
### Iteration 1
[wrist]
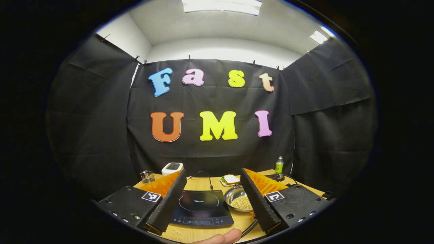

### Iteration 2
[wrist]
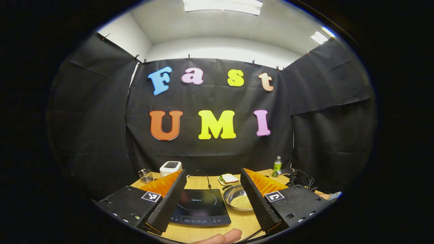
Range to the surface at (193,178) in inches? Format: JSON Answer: {"answer_in": 29.3}
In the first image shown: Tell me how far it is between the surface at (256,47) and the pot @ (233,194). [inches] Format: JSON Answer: {"answer_in": 79.3}
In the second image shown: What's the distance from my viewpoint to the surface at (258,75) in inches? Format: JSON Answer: {"answer_in": 42.5}
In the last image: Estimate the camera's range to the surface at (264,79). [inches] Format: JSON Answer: {"answer_in": 42.1}
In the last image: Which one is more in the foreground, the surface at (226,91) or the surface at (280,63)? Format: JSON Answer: {"answer": "surface at (226,91)"}
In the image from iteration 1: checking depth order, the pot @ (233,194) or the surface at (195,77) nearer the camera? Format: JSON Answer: {"answer": "pot @ (233,194)"}
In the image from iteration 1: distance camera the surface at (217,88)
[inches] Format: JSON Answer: {"answer_in": 39.7}
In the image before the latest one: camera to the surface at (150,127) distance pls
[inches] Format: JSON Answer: {"answer_in": 32.8}
